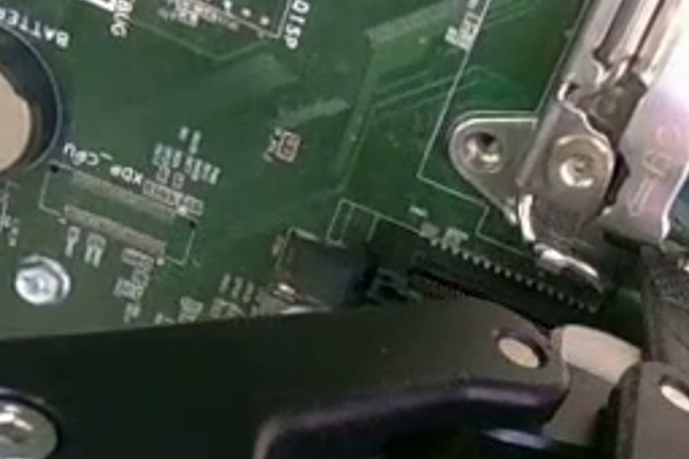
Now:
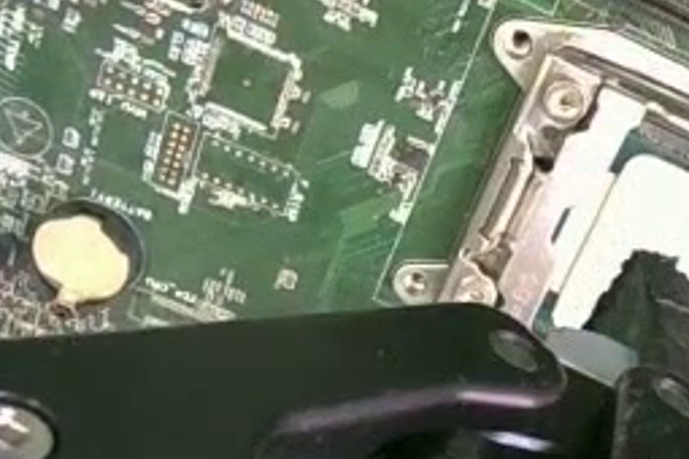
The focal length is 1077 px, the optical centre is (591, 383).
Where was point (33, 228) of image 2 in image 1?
out of view
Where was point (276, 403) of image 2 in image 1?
on the gripper
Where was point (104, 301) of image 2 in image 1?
out of view
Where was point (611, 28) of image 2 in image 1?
out of view
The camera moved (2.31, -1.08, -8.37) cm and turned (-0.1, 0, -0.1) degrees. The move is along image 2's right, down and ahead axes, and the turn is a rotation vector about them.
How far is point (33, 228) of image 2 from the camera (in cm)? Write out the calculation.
In image 1: out of view, so can't triangulate
Estimated depth ≈ 22.7 cm
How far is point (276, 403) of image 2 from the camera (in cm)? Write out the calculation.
In image 1: it moves with the camera, so can't triangulate
Estimated depth ≈ 8.5 cm
